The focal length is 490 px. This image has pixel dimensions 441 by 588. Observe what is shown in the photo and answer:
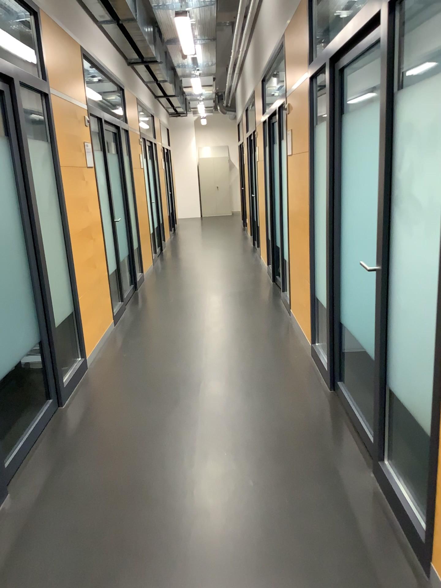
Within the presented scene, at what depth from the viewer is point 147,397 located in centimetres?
333

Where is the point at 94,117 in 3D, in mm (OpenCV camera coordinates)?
(-1137, -1546, 4414)

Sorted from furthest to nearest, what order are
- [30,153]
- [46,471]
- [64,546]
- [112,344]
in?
[112,344] → [30,153] → [46,471] → [64,546]

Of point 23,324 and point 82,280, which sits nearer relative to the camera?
point 23,324

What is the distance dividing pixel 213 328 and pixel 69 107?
2.29 meters

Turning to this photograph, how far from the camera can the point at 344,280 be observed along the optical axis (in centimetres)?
287

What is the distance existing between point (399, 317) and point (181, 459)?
1.38 meters

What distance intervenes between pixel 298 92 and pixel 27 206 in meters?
2.13

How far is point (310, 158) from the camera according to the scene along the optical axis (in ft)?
11.4

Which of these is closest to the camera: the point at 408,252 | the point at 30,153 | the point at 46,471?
the point at 408,252

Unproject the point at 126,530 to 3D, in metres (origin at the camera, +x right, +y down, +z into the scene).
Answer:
(-0.40, 1.04, 2.09)

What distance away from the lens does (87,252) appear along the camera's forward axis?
4.02 metres

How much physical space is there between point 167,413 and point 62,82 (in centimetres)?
245

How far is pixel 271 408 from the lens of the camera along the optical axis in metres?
3.07

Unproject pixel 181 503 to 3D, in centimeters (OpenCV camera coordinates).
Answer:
(-18, 100, 225)

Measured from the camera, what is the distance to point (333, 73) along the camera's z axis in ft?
9.19

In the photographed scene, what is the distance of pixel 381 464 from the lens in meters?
2.37

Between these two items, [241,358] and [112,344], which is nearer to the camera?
[241,358]

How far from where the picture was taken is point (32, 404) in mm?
3191

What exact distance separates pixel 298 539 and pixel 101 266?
9.92 feet

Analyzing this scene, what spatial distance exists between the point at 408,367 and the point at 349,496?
0.72m

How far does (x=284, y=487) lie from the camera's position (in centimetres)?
232
